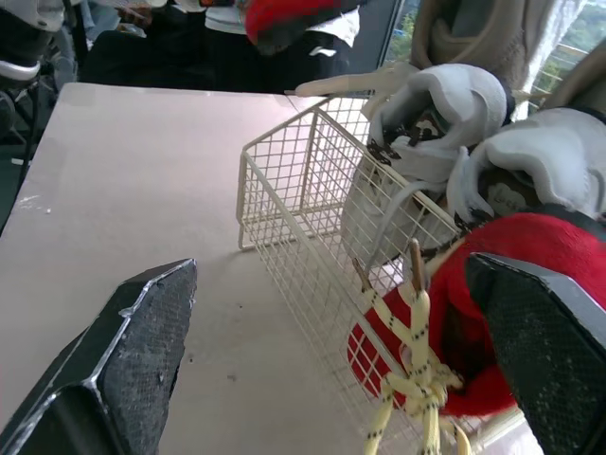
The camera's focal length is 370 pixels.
Input: How far is point (280,431) from where the picture was taken?
a: 118 mm b: 240 mm c: 59 mm d: 29 mm
Output: b
Input: If you stretched a string from point (79,32) straight to point (495,109), how long would it be?
a: 1112 mm b: 716 mm
Output: a
Input: Which one is more distant from the lens: point (79,32) or point (289,335)?
a: point (79,32) b: point (289,335)
Output: a
Input: Which object has the greater depth, point (108,187) or point (451,131)?
a: point (108,187) b: point (451,131)
Output: a
